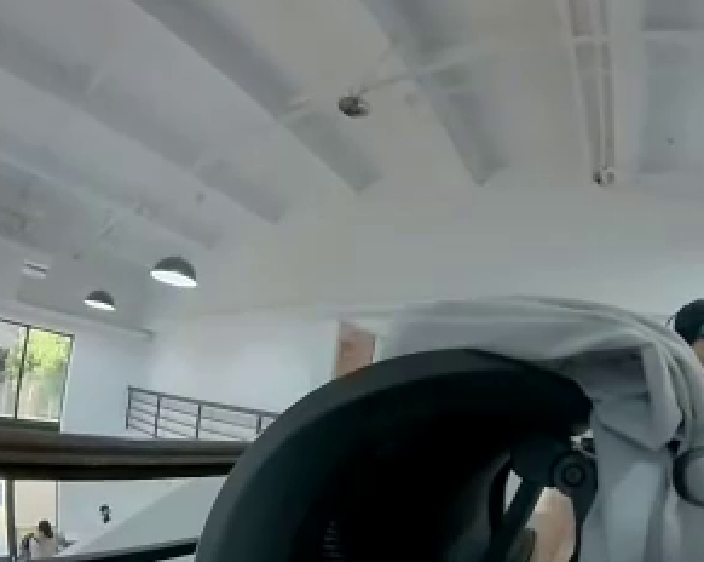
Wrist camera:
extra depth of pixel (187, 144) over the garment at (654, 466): 4.07 meters
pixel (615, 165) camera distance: 2.59 meters
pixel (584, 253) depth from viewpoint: 2.76 meters
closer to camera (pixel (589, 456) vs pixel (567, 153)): Pixel (589, 456)
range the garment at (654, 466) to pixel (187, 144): 4.79 meters
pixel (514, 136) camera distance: 3.05 meters
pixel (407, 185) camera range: 4.19 meters
